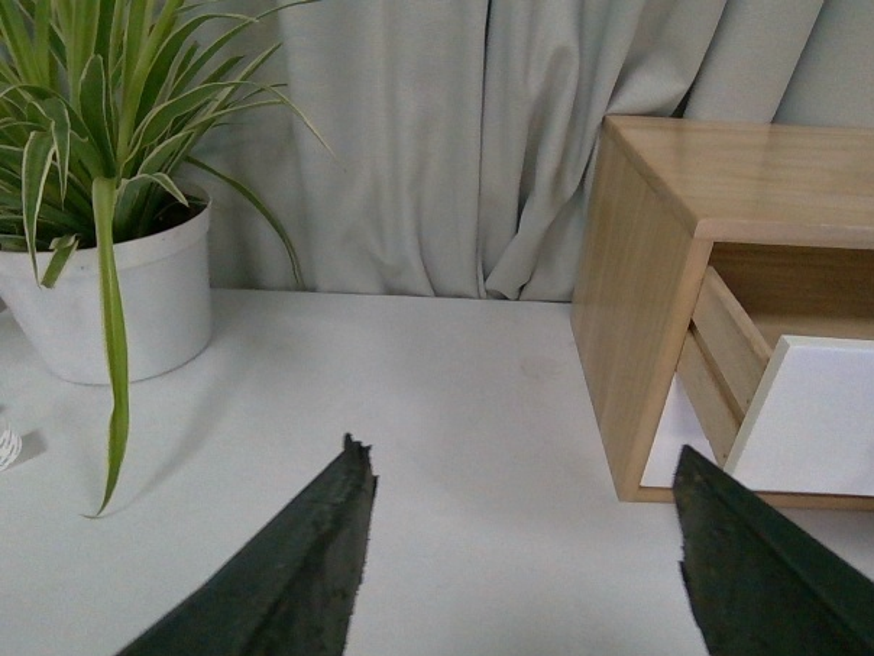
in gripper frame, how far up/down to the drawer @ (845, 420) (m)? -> down by 0.076 m
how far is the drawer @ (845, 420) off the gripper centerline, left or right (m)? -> right by 0.149 m
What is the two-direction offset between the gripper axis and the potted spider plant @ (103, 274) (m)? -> left by 0.228 m, then down by 0.065 m
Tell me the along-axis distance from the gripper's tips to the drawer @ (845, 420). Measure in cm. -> 11.3 cm
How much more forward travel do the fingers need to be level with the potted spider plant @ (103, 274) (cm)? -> 24.7 cm
